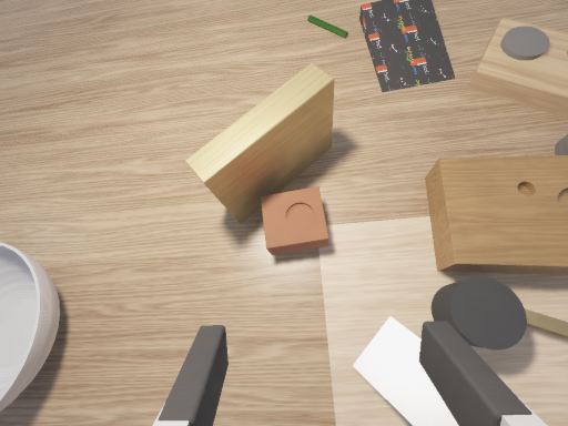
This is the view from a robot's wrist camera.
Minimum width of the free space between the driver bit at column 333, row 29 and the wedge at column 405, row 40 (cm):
2
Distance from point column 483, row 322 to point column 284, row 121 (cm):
23
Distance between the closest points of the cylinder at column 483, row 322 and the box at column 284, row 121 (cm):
19
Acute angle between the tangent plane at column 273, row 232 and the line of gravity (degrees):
90
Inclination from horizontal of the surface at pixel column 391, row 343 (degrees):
23
